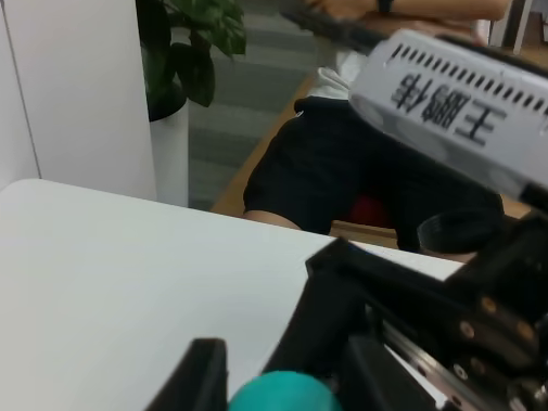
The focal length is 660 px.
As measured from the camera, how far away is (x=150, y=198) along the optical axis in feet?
3.995

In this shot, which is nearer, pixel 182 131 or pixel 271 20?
pixel 182 131

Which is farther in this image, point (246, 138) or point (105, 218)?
point (246, 138)

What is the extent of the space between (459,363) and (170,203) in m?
1.476

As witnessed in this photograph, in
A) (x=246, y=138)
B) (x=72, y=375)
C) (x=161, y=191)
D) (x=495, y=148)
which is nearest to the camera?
(x=495, y=148)

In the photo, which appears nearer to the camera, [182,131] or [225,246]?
[225,246]

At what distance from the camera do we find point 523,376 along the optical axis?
18.6 cm

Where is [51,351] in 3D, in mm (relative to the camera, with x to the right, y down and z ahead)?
(-186, 123, 549)

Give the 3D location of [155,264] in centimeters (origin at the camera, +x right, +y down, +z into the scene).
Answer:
(-11.8, 5.8, 65.4)

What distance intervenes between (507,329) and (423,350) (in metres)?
0.034

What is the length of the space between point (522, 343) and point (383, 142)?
936 mm

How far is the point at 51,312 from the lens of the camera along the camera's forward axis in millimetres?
590

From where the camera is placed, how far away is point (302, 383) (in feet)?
0.364

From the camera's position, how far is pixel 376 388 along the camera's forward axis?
9.8 centimetres

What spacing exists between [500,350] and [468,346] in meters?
0.011

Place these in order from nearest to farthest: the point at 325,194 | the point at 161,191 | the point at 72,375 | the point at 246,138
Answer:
the point at 72,375
the point at 325,194
the point at 161,191
the point at 246,138

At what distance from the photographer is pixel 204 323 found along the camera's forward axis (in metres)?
0.584

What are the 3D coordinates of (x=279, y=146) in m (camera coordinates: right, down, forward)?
(0.009, -0.102, 1.144)

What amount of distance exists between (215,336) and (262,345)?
0.042m

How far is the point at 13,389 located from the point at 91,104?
0.522 metres

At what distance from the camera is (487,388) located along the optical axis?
19.9 cm

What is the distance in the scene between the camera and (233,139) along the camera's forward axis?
7.319 feet

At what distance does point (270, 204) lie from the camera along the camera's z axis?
40.83 inches
